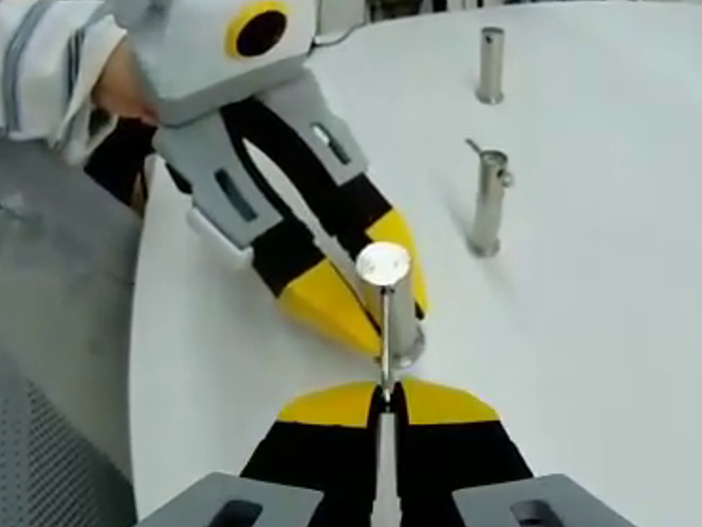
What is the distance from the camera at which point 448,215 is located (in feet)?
0.780

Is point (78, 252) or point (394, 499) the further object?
point (78, 252)

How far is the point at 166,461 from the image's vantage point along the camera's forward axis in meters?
0.166

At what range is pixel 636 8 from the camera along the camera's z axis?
1.540 feet

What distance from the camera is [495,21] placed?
440 millimetres

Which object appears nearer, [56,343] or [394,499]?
[394,499]

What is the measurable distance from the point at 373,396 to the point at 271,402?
0.090m

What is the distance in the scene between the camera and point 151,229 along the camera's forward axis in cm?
27.3

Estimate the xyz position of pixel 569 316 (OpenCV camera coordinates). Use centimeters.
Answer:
(10.9, 3.0, 18.2)

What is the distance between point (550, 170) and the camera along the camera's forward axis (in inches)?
9.80

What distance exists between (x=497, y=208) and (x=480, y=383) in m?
0.084

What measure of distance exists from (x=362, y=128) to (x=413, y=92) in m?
0.071

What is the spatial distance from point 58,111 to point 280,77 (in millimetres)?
143

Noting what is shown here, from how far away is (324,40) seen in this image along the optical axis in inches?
17.63

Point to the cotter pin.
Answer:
(387, 385)

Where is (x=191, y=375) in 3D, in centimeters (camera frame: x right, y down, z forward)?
(-8.3, 6.1, 19.5)

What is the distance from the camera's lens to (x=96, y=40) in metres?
0.164

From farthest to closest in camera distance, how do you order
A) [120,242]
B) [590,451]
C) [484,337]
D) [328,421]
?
[120,242], [484,337], [590,451], [328,421]
